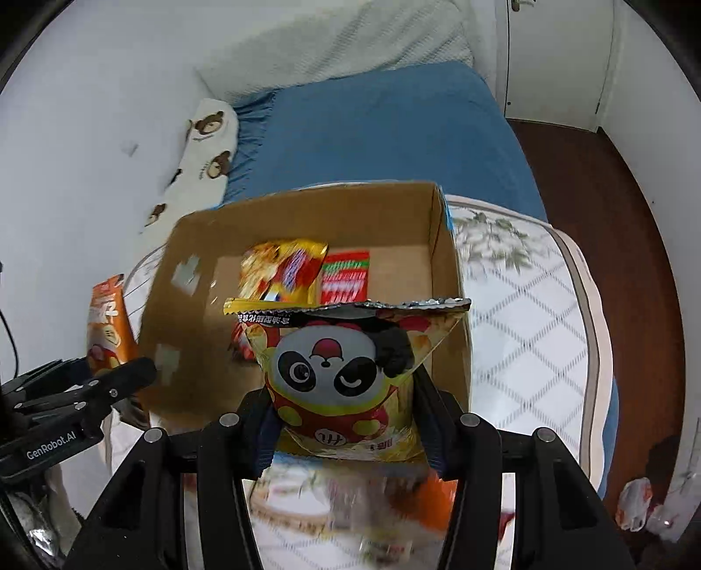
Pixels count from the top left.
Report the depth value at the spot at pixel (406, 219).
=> Somewhere near 0.303 m.
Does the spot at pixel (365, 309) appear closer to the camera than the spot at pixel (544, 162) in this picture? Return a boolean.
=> true
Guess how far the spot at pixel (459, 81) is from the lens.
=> The spot at pixel (459, 81) sits about 0.913 m away.
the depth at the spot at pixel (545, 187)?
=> I'd say 1.119 m.
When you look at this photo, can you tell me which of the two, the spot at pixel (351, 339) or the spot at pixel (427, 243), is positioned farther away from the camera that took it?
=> The spot at pixel (427, 243) is further away.
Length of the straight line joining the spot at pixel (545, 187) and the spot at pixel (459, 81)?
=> My estimate is 0.742 m.
